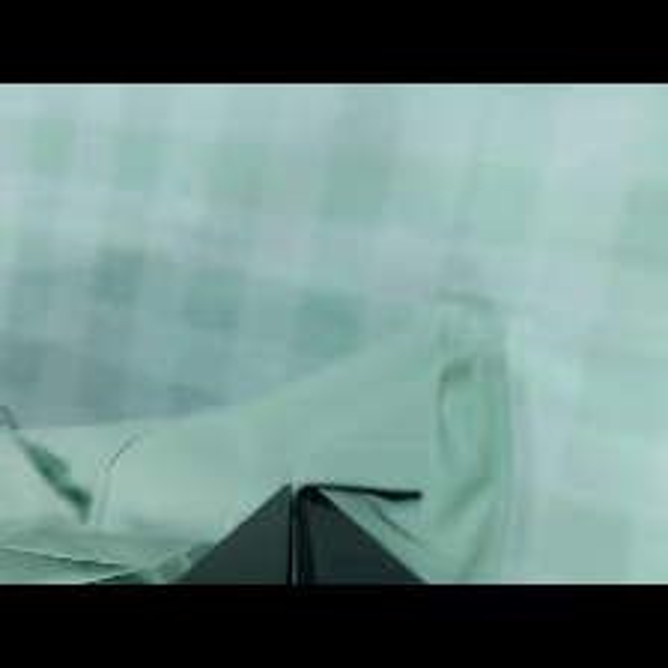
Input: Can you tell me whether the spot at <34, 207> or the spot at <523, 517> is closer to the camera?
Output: The spot at <523, 517>.
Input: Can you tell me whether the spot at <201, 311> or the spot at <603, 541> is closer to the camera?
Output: The spot at <603, 541>.
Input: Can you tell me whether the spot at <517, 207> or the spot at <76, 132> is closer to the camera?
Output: The spot at <517, 207>.
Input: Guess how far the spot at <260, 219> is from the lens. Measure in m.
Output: 0.402 m.
